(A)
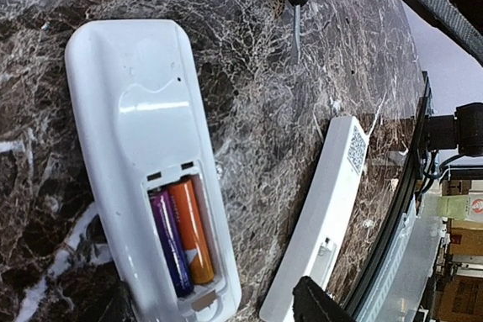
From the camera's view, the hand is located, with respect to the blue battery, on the right.
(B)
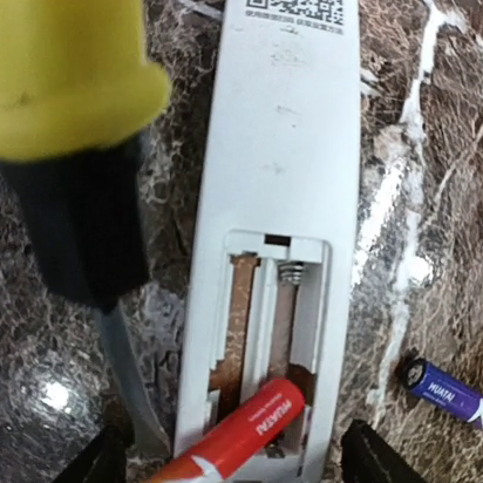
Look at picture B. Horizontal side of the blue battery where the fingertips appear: left
